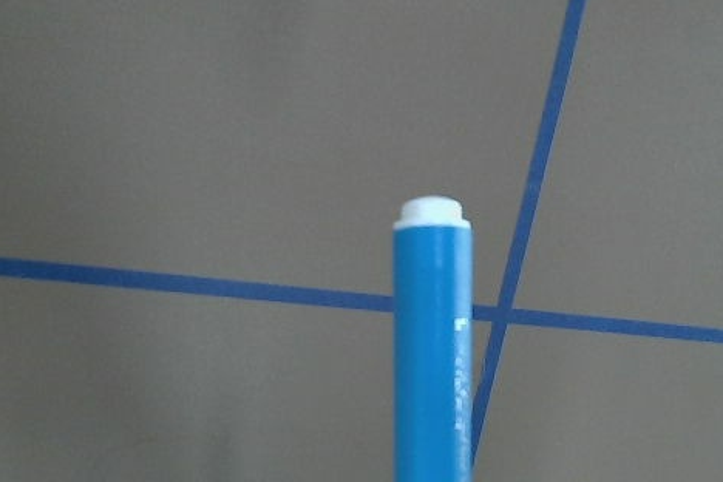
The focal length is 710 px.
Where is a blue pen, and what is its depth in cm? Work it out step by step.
Position in the image: (434, 263)
Edge pixels: (396, 450), (468, 450)
Size in the image = 468 - 396 = 72 px
Real size ~ 1.4 cm
Distance from the camera = focal length * real size / size in the image = 710 * 1.4 / 72 = 13.8 cm
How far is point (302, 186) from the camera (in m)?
0.38
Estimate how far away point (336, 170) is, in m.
0.38
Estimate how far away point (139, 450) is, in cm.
40.8
